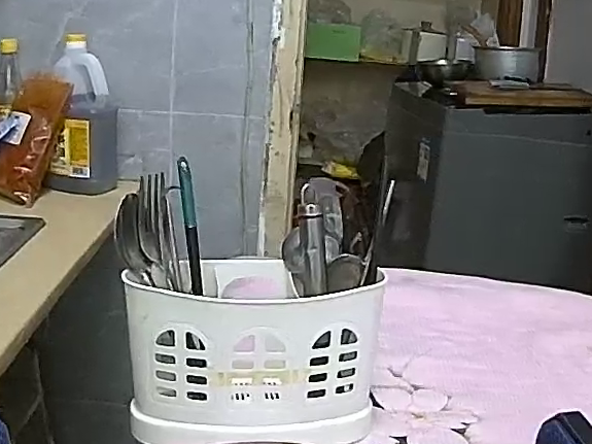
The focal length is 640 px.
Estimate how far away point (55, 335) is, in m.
1.166
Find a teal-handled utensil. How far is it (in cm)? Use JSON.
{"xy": [188, 222], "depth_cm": 44.1}
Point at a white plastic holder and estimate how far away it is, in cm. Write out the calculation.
Pixel: (222, 371)
Edges: (131, 355), (377, 351)
Size in pixels = √((377 − 131)² + (355 − 351)²) = 246 px
Actual size ≈ 17.7 cm
Distance = focal length × actual size / size in pixels = 640 × 17.7 / 246 = 46.0 cm
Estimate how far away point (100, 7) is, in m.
0.971
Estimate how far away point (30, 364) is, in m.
1.046
